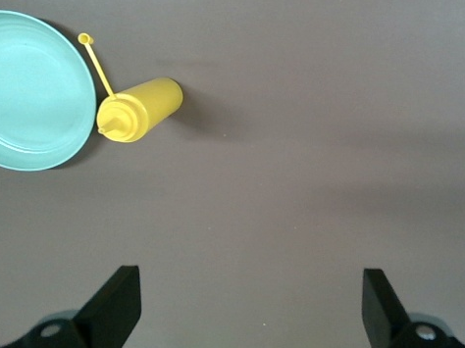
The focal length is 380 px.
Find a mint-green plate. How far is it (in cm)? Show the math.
Pixel: (29, 102)
Edge pixels: (29, 17), (29, 170)
Size in the image = 170 - 17 = 153 px
Actual size ≈ 19.2 cm
Depth = focal length × actual size / size in the image = 380 × 19.2 / 153 = 47.7 cm
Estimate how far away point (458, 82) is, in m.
0.482
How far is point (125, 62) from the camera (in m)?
0.477
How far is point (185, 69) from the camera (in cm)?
47.9
